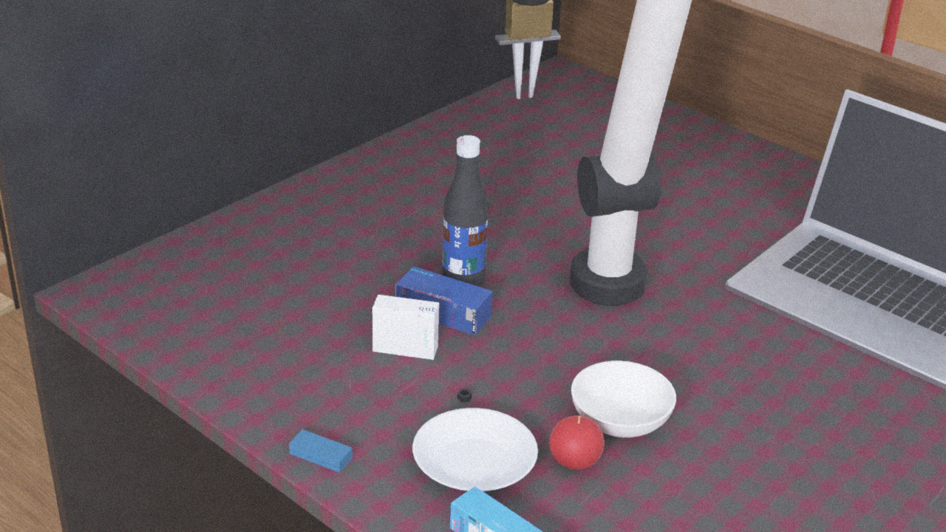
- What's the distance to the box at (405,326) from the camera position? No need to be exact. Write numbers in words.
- One hundred seventy-seven centimetres.
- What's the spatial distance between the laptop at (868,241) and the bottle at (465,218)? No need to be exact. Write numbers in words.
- Sixty-two centimetres.
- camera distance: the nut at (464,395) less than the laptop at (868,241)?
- Yes.
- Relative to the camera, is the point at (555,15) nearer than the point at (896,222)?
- No.
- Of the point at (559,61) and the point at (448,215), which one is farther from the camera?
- The point at (559,61).
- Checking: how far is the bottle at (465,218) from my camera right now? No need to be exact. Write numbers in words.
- One hundred eighty-three centimetres.
